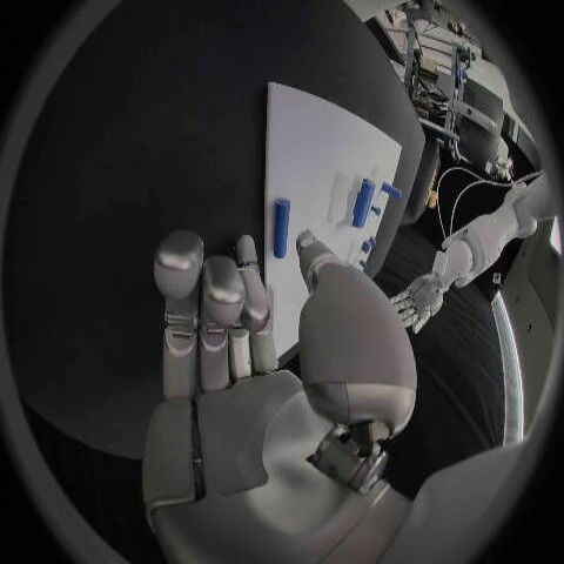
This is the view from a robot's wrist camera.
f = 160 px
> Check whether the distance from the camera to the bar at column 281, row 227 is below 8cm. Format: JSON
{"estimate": false}
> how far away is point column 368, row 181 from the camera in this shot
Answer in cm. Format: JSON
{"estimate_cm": 19.2}
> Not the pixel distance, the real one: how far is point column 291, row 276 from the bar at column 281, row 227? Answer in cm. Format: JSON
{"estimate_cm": 9.3}
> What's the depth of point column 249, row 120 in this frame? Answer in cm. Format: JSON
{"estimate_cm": 9.9}
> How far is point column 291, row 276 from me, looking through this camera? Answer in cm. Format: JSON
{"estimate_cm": 23.3}
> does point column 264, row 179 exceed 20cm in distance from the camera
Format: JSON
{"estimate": false}
